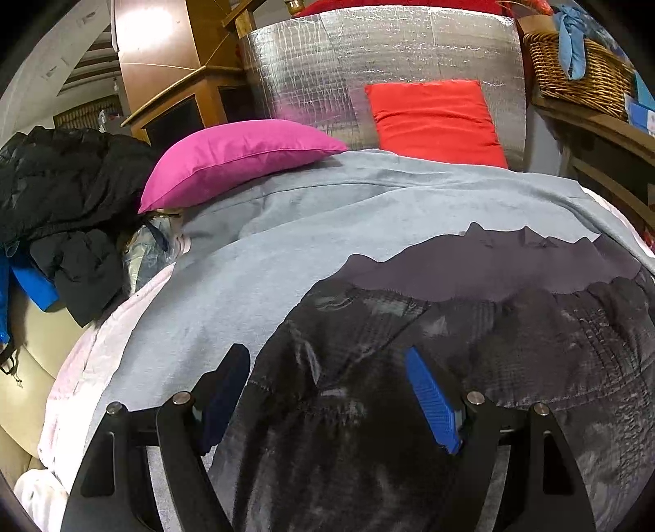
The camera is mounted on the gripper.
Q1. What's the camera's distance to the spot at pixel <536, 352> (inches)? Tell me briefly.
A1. Close to 4.6 inches.

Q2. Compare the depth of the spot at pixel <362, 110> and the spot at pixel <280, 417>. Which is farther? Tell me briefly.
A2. the spot at pixel <362, 110>

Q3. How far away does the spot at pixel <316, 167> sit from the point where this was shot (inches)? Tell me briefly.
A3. Close to 18.4 inches.

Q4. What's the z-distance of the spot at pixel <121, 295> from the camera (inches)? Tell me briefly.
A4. Depth: 14.8 inches.

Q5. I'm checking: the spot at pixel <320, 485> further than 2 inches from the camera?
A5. yep

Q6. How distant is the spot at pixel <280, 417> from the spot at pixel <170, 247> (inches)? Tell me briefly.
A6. About 19.7 inches, straight-line.

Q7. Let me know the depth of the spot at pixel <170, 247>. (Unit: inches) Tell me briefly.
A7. Around 18.8 inches.

